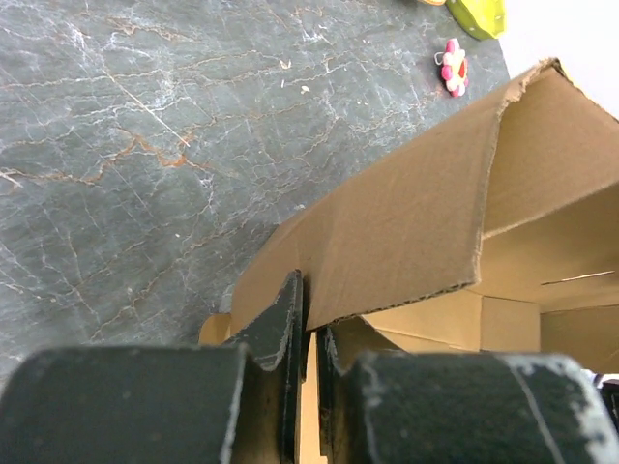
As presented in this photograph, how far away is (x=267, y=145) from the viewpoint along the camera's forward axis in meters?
0.272

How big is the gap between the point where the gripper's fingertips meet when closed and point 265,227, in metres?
0.113

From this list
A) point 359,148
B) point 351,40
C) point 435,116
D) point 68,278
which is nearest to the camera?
point 68,278

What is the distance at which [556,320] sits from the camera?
30.2cm

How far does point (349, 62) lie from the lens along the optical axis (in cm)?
35.5

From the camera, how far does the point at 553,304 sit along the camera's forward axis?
0.293m

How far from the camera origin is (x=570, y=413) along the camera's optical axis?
0.030 m

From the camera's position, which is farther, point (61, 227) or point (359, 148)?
point (359, 148)

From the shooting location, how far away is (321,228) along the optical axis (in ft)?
0.432

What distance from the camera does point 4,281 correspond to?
0.162m

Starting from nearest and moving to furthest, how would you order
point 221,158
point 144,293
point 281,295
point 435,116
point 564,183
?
1. point 564,183
2. point 281,295
3. point 144,293
4. point 221,158
5. point 435,116

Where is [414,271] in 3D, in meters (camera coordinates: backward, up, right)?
(-0.082, -0.008, 0.021)

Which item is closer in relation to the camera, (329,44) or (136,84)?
(136,84)

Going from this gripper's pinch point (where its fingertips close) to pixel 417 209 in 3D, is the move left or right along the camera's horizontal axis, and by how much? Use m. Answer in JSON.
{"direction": "right", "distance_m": 0.027}

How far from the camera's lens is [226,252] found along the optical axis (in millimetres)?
233

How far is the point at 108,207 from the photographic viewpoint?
0.641 ft

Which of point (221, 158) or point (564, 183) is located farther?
point (221, 158)

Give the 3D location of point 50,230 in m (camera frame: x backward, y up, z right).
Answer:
(-0.177, 0.001, -0.125)

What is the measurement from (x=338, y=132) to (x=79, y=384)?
310mm

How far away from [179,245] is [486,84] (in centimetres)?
53.4

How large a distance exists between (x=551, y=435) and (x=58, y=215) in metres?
0.208

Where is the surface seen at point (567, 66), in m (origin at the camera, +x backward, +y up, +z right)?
(-0.607, 0.271, 0.408)

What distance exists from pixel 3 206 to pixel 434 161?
18.4 centimetres

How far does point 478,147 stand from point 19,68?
21.3 centimetres

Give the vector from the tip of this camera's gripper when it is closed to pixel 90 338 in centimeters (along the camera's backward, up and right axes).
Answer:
(-2.9, -3.2, -10.5)

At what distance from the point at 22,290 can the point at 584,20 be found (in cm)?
77.8

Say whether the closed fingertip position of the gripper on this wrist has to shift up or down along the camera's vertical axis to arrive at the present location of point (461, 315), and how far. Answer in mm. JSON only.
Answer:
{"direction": "down", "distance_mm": 41}
